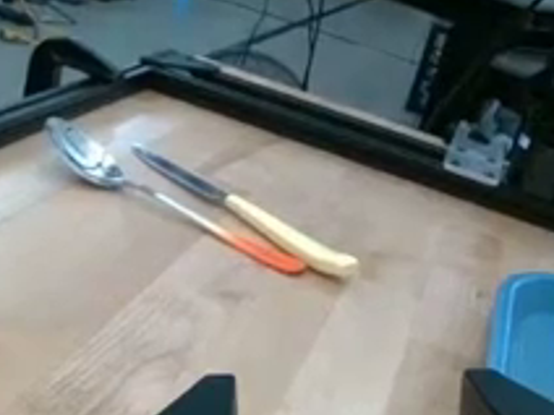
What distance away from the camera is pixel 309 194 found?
25.69 inches

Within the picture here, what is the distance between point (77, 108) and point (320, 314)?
29.8cm

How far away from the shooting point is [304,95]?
85.8 centimetres

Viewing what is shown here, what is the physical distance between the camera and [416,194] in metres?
0.721

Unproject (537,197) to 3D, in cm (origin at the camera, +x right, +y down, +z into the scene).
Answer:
(22.5, -0.8, 74.0)

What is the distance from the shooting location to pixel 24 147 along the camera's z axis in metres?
0.587

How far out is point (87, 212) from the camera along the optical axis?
52.1 centimetres

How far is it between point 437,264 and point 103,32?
320.3 centimetres

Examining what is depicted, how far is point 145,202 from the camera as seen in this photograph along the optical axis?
22.06 inches

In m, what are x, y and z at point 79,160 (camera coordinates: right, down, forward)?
(-0.131, -0.031, 0.560)

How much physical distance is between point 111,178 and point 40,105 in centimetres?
11.9

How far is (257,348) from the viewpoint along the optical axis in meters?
0.434

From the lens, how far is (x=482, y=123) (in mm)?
819

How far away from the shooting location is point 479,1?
1223 mm

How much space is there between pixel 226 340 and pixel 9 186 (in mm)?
188

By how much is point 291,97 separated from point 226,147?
160mm

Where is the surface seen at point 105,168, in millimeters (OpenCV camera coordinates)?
(-114, -26, 564)

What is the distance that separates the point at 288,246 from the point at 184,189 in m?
0.096
